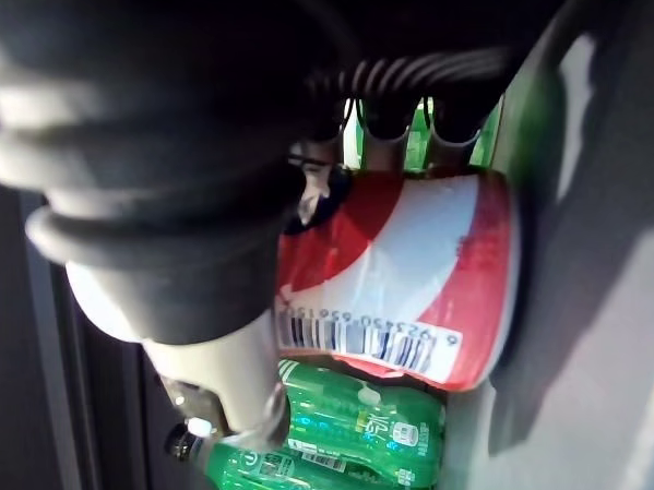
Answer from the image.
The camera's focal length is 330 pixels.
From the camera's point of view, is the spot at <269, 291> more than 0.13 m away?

no

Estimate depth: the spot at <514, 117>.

12.2 cm

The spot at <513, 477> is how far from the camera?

8.5 cm

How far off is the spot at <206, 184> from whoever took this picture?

4.8 cm

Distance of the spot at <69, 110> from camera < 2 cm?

no

